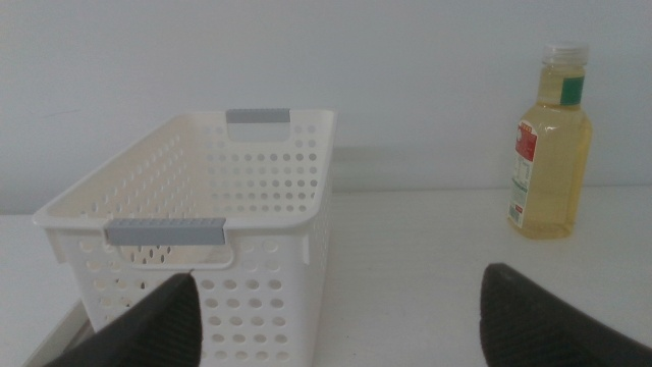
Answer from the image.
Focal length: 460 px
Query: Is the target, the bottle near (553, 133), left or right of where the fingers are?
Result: Hmm, right.
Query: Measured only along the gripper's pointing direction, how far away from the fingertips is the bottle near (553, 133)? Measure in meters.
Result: Roughly 0.342 meters.
